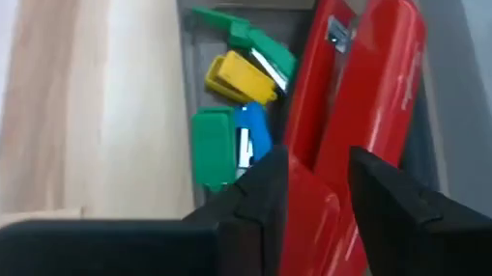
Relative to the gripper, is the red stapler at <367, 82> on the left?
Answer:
no
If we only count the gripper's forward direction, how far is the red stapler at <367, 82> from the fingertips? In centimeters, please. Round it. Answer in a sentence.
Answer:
Along the tool axis, the red stapler at <367, 82> sits beyond the tool tip by 5 cm.
